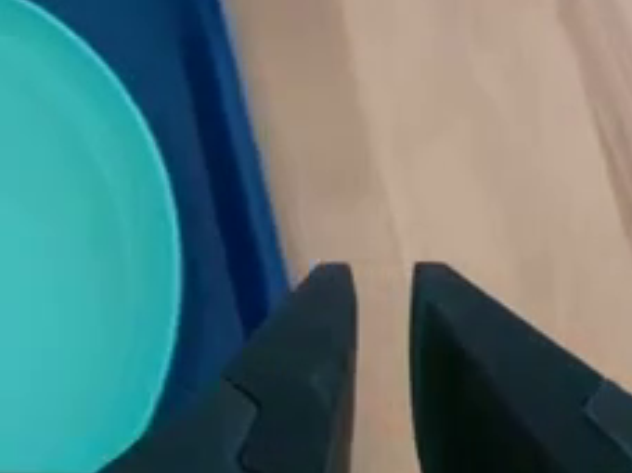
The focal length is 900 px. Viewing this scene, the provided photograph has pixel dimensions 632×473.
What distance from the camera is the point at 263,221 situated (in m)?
0.36

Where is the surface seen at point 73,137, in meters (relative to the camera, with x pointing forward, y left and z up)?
(0.369, 0.101, 0.041)

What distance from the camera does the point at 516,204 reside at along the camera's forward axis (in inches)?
15.06

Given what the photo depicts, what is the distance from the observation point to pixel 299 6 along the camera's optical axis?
39.2cm

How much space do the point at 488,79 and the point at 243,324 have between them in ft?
0.49

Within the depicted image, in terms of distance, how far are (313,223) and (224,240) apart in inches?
1.48

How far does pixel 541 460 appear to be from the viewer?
65 millimetres

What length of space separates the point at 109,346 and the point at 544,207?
18.7 centimetres

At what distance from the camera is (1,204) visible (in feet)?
1.21

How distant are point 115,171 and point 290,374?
300 millimetres

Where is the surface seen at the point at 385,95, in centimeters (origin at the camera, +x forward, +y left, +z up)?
(38.7, -3.0, 6.1)

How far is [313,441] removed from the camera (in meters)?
0.07

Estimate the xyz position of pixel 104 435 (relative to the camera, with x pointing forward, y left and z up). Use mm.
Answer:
(342, 79, -73)

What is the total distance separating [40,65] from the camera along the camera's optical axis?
36.5 cm

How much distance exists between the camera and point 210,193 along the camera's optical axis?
37.8 cm

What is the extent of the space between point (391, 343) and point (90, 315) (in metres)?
0.12

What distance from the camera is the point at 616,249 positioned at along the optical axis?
0.38 m
